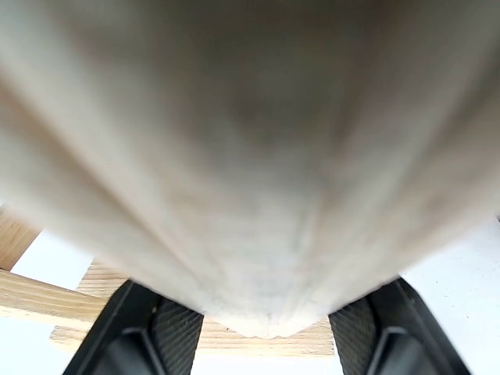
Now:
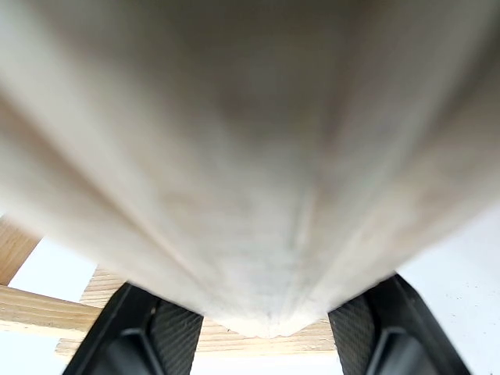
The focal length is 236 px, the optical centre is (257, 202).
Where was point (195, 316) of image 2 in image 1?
on the gripper
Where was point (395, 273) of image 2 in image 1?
on the gripper
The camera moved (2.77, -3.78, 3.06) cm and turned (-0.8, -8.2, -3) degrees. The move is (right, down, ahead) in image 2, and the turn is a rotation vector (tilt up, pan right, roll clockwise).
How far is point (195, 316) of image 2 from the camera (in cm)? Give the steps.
In image 1: it moves with the camera, so can't triangulate
Estimated depth ≈ 7.5 cm
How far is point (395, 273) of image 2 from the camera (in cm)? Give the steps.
In image 1: it moves with the camera, so can't triangulate
Estimated depth ≈ 5.9 cm
